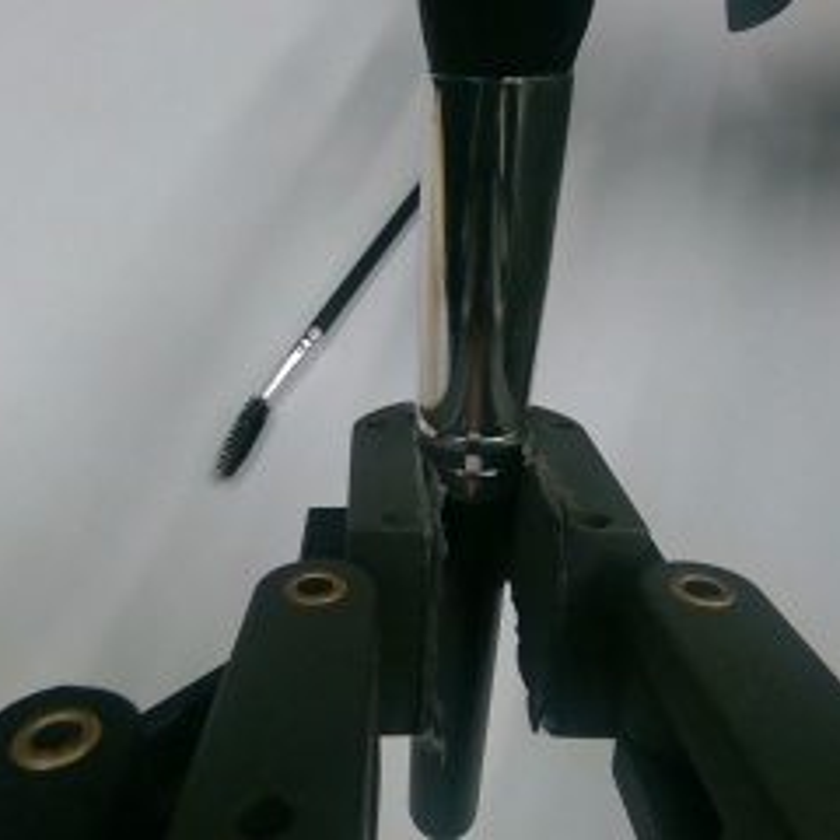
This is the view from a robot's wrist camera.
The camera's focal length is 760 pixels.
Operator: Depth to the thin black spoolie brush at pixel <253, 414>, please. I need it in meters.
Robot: The thin black spoolie brush at pixel <253, 414> sits about 0.225 meters away.
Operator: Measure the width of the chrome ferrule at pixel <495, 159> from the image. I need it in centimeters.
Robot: I'd put it at 1.4 centimeters.
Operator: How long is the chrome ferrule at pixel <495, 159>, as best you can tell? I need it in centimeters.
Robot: 4.8 centimeters.
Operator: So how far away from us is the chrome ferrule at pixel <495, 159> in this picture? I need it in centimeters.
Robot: Roughly 7.8 centimeters.
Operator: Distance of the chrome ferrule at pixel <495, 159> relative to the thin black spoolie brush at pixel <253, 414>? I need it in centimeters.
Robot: That's roughly 15.8 centimeters.
